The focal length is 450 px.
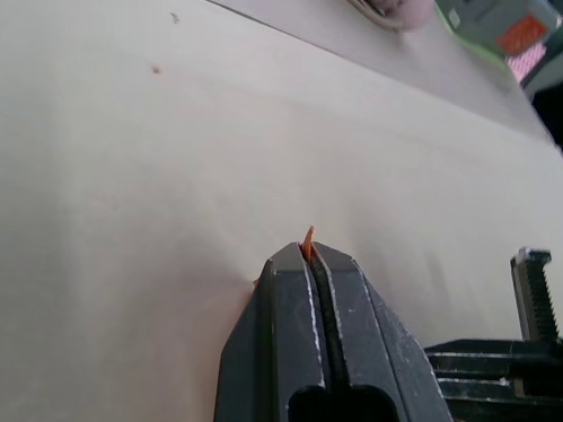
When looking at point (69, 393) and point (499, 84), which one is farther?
point (499, 84)

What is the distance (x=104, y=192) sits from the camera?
0.138 meters

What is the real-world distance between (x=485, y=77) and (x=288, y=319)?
1.730ft

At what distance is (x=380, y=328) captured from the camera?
0.067 meters

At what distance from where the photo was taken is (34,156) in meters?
0.130

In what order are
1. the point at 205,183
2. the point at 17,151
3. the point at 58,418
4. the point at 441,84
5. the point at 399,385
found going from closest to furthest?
the point at 399,385 < the point at 58,418 < the point at 17,151 < the point at 205,183 < the point at 441,84

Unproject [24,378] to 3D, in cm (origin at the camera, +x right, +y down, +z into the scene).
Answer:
(-6.0, 3.9, 10.0)

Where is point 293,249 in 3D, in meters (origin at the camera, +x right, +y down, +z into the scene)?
(0.003, 0.009, 0.098)

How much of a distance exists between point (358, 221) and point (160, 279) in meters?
0.111

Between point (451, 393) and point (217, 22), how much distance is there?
200 mm

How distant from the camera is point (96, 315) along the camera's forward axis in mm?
117

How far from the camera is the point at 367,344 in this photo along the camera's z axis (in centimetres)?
6.4

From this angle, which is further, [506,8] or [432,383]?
[506,8]

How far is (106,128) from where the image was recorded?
0.151 meters

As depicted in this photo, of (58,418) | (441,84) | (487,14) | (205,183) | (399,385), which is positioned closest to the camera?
(399,385)

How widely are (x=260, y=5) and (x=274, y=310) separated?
24.1 centimetres

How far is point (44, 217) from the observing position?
0.402 feet

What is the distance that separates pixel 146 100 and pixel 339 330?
13.4 centimetres

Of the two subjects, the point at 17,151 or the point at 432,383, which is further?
the point at 17,151

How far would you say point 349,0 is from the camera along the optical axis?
1.171 feet

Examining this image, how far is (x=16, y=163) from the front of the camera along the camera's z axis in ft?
0.411

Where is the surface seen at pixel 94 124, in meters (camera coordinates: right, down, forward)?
(-0.063, -0.029, 0.149)

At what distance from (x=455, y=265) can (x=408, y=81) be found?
0.168m
